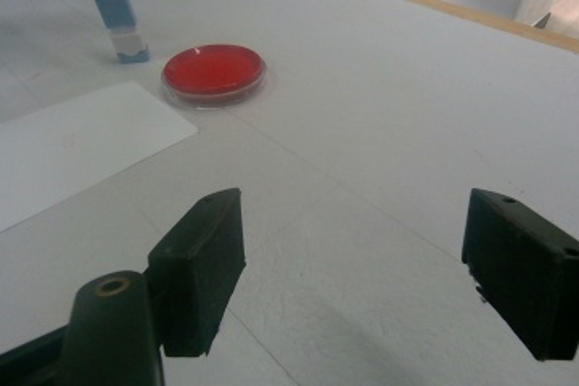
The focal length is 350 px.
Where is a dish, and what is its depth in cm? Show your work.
Pixel: (214, 73)
Endpoints: (163, 76), (262, 76)
Size in the image = 262 - 163 = 99 px
Actual size ≈ 7.4 cm
Distance = focal length × actual size / size in the image = 350 × 7.4 / 99 = 26.2 cm
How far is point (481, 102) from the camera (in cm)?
27.1
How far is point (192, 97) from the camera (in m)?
0.249
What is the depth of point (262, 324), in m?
0.147
